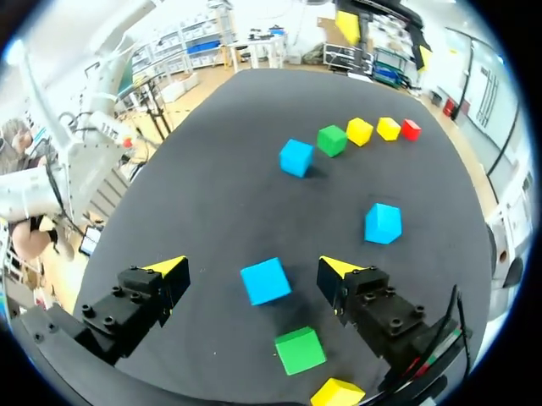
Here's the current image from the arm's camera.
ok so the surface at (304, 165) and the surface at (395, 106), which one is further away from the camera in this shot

The surface at (395, 106), I'd say.

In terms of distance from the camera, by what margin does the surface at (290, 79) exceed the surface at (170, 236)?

I'd say 23.8 centimeters.

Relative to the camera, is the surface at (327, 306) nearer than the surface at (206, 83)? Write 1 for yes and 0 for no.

1

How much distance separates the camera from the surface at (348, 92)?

36.0 centimeters or so.

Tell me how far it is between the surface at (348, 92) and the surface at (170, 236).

Approximately 48.8 centimeters.

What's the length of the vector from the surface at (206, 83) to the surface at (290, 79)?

About 294.1 centimeters.

